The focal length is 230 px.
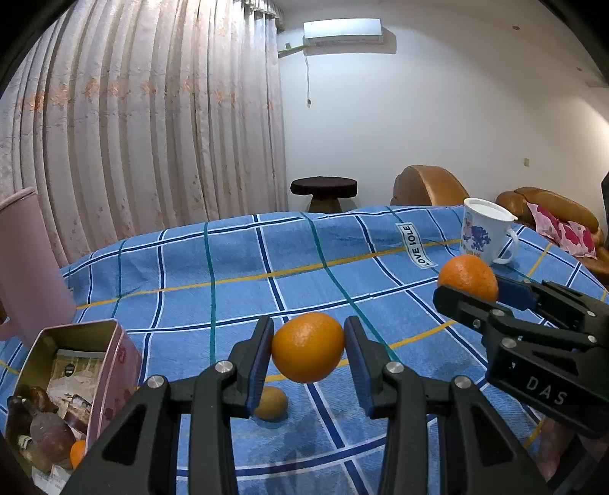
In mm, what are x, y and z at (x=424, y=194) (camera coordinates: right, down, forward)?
(668, -384, 1161)

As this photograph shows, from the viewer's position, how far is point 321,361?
101 mm

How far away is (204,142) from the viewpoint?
1197mm

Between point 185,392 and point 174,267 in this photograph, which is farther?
point 174,267

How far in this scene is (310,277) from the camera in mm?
306

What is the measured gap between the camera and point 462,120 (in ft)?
5.838

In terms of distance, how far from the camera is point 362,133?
2152mm

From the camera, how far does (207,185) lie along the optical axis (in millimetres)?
1330

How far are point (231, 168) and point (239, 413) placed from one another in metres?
1.765

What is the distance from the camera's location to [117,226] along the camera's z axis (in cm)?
78.6

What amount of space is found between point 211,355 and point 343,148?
98.11 inches

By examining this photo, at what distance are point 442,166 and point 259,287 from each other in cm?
261.5

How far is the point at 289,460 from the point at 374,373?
0.102 meters

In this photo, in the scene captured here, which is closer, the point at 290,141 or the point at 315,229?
the point at 315,229

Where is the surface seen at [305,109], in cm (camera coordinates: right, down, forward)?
(-0.8, -162.9, 210.2)

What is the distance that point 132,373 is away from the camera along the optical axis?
0.493 feet

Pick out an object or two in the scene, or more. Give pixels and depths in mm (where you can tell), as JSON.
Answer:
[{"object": "open pink tin", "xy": [113, 365]}, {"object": "blue checked tabletop", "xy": [236, 266], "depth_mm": 311}, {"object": "small brownish fruit", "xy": [271, 402], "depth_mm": 137}]

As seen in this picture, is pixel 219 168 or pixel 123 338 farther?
pixel 219 168
